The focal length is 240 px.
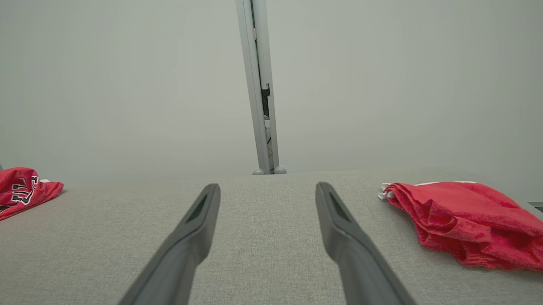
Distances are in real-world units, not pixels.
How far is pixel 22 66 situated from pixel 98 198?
1.939ft

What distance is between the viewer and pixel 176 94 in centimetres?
68.3

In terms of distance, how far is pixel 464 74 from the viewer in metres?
0.626

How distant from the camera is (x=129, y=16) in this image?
0.605m

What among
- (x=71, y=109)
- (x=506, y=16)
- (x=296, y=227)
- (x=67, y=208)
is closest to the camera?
(x=296, y=227)

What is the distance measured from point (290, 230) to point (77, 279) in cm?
24.6

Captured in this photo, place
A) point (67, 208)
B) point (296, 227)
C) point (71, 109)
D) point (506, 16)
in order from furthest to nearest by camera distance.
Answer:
point (71, 109), point (506, 16), point (67, 208), point (296, 227)

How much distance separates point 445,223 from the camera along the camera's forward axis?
0.237 meters

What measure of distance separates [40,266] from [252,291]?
267mm

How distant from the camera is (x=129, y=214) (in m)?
0.365

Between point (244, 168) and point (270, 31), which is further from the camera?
point (244, 168)

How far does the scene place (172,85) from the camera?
2.210 feet

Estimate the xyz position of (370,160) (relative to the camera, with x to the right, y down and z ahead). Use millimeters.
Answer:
(302, 24, 745)

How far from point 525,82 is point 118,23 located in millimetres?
1093

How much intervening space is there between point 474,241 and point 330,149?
1.746 feet

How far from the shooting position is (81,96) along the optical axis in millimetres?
696

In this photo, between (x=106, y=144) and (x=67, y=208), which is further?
(x=106, y=144)

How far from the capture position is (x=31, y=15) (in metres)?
0.601

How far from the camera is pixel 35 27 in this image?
24.17 inches

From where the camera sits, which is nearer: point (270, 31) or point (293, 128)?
point (270, 31)

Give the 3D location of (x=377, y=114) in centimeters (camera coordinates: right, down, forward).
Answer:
(30.1, -10.8, 68.7)

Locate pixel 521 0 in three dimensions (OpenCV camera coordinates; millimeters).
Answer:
(600, -364, 546)

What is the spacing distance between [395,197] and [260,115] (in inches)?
18.14
